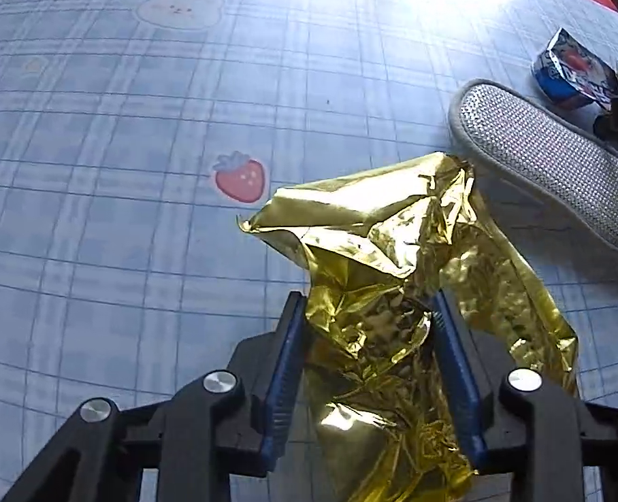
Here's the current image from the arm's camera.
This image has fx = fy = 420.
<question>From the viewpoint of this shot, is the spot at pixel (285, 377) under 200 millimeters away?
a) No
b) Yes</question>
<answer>b</answer>
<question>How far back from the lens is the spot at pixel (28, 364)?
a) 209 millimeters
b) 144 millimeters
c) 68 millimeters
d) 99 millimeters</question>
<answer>b</answer>
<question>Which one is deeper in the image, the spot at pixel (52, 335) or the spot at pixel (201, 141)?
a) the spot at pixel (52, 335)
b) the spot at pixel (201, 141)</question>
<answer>b</answer>
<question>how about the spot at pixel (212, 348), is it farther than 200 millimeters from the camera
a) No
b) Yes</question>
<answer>a</answer>
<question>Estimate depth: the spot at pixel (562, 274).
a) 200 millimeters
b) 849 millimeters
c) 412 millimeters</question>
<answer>a</answer>
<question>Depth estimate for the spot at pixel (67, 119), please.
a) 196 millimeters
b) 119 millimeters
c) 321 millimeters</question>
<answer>a</answer>
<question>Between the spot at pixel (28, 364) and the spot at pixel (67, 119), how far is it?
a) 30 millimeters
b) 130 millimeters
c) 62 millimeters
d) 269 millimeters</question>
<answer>b</answer>
